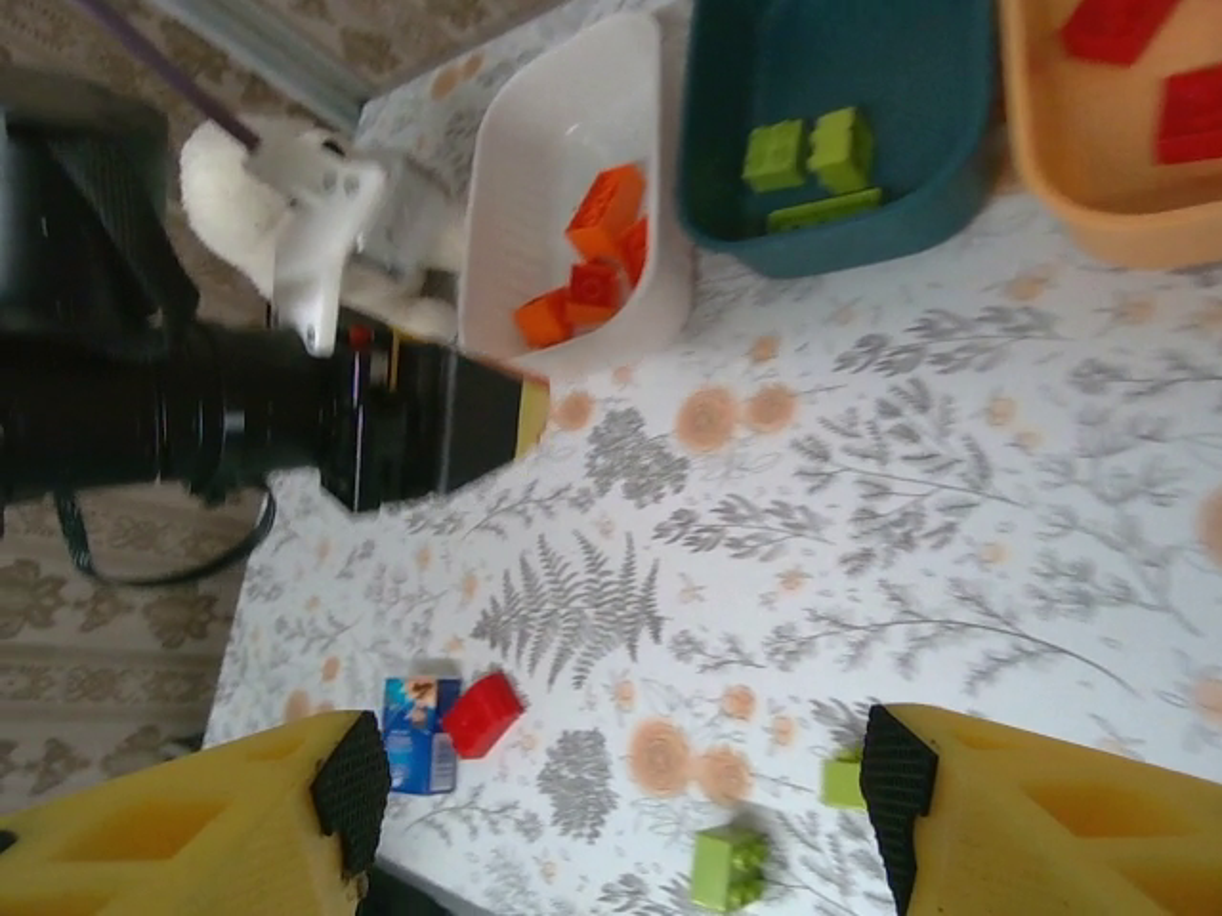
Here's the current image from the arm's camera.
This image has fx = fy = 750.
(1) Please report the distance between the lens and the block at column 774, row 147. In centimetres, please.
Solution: 44.1 cm
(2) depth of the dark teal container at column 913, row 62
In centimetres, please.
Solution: 42.1 cm
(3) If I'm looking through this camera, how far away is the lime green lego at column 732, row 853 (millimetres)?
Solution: 341 mm
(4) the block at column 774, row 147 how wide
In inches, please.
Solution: 1.3 in
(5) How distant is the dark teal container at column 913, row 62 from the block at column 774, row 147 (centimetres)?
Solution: 8.9 cm
